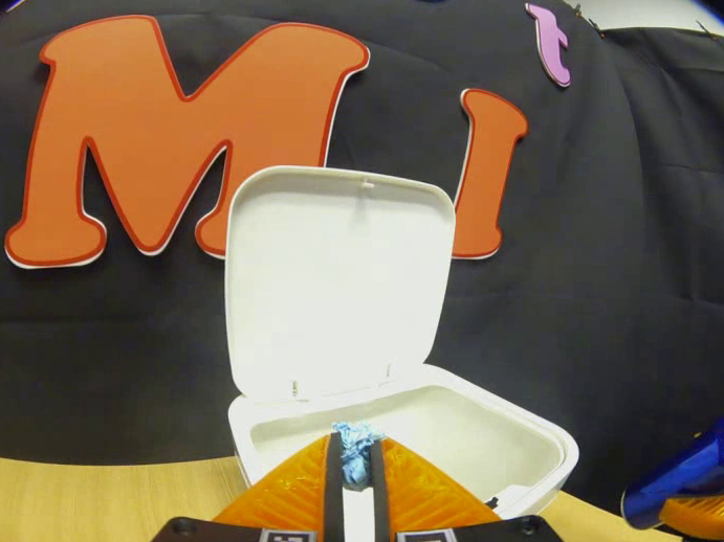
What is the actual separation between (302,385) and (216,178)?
231mm

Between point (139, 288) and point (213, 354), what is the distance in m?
0.121

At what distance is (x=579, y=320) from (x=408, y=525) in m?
0.682

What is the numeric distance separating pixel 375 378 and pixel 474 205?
0.327m

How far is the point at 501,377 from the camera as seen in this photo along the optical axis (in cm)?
66.6

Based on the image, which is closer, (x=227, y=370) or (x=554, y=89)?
(x=227, y=370)

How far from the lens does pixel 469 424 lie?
0.802ft

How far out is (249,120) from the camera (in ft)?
0.938

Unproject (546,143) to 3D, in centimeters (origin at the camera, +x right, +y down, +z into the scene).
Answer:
(34.9, -28.2, 52.7)

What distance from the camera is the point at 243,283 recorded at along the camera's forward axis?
0.723 feet

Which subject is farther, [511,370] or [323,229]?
[511,370]

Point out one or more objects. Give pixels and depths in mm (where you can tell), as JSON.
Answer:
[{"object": "open bin", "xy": [417, 435], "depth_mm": 294}, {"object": "paper", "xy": [353, 439]}]

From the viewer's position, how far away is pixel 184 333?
0.320m

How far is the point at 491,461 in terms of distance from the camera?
0.217 m

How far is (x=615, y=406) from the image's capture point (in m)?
0.500

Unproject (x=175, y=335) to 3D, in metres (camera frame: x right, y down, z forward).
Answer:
(-0.201, 0.075, 0.315)

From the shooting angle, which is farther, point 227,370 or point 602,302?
point 602,302

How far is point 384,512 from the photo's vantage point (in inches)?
2.95
